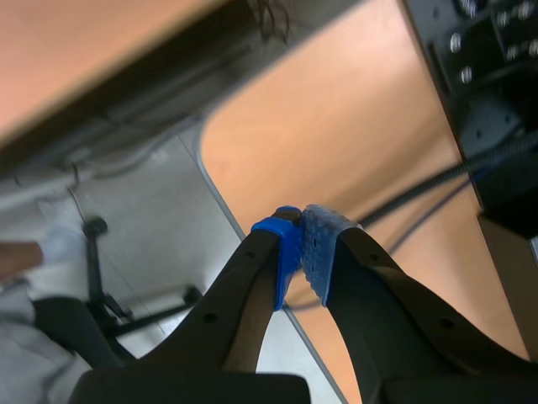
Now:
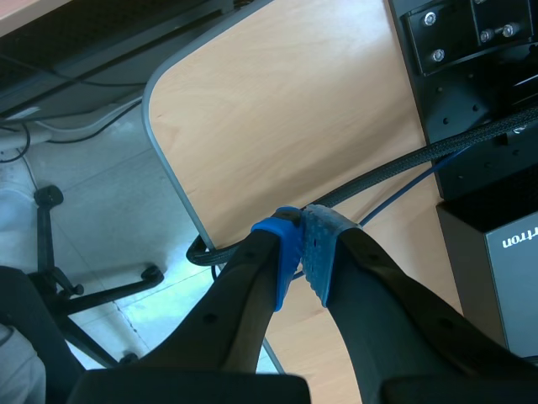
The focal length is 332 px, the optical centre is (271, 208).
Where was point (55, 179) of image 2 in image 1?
[100, 211]
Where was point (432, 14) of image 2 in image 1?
[457, 43]
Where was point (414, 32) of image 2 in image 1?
[441, 56]
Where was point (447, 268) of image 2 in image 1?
[493, 275]
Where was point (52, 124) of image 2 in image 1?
[96, 161]
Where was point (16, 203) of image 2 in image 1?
[67, 236]
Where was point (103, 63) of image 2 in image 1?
[147, 105]
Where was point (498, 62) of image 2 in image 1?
[526, 74]
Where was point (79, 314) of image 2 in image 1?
[126, 338]
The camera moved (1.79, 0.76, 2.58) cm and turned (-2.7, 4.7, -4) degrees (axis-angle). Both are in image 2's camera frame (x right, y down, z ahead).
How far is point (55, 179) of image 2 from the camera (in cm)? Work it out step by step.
In image 1: (100, 211)
Lens distortion: small
Corrected for the turn = (100, 211) rotated by (2.7, -4.7, 4) degrees = (64, 182)
Disparity in x = 64 - 55 = 9 px, too small to triangulate
Depth by eye: about 108.2 cm
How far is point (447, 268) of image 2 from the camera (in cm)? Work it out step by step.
In image 1: (493, 275)
Lens distortion: small
Corrected for the turn = (493, 275) rotated by (2.7, -4.7, 4) degrees = (450, 270)
Disparity in x = 450 - 447 = 3 px, too small to triangulate
Depth by eye: about 38.5 cm
